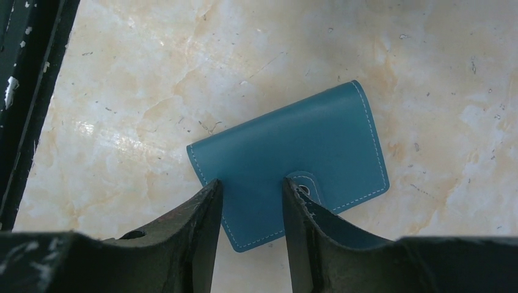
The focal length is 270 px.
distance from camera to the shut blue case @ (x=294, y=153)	15 centimeters
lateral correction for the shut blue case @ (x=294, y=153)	right
